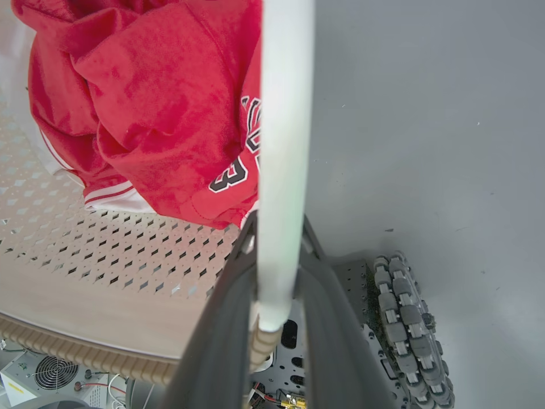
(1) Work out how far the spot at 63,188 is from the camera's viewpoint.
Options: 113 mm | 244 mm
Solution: 244 mm
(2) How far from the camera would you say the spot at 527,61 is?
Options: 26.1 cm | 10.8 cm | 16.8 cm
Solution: 16.8 cm
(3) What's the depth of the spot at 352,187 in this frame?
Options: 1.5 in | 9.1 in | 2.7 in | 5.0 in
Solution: 9.1 in
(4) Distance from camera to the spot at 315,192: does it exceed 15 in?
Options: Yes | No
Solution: No
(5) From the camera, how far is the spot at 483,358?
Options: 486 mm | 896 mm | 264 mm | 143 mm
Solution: 264 mm
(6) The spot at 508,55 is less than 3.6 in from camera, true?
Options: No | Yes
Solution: No
